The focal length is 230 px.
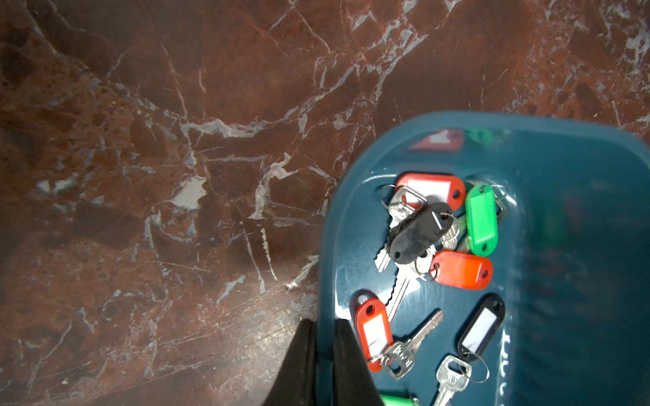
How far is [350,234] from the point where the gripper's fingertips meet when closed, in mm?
62

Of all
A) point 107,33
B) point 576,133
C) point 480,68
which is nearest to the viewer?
point 576,133

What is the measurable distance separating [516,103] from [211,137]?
8.13 inches

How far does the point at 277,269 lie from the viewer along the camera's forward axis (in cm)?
14.2

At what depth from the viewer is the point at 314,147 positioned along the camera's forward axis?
141mm

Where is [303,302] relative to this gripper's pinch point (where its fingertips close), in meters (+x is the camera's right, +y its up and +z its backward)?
(-0.013, -0.010, -0.051)

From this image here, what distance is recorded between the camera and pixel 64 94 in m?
0.118

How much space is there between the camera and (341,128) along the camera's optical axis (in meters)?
0.143

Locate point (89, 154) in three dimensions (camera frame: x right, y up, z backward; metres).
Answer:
(-0.125, 0.024, -0.121)

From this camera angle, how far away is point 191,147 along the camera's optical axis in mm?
129

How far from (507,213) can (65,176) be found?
0.274m

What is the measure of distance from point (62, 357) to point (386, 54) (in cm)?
24.8

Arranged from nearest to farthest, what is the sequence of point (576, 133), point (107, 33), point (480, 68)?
point (576, 133), point (107, 33), point (480, 68)

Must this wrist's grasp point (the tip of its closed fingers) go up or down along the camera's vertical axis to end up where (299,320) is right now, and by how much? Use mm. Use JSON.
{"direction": "down", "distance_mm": 21}

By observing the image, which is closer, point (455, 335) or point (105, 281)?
point (105, 281)

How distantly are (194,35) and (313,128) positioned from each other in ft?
0.263

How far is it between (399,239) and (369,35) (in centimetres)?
12.1

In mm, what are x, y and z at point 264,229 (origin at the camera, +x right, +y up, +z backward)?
(-36, -16, -139)

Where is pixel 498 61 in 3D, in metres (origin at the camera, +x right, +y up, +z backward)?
(0.121, 0.091, -0.157)

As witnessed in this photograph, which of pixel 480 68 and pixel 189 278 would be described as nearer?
pixel 189 278

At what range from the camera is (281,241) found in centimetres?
14.1

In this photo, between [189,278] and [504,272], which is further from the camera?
[504,272]

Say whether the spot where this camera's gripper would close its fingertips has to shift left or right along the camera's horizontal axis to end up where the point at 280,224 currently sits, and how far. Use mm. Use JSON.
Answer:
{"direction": "left", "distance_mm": 27}

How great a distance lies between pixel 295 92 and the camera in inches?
5.38

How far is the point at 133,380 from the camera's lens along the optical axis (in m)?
0.131

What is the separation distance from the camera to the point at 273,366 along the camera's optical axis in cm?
14.5

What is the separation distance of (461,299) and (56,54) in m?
0.275
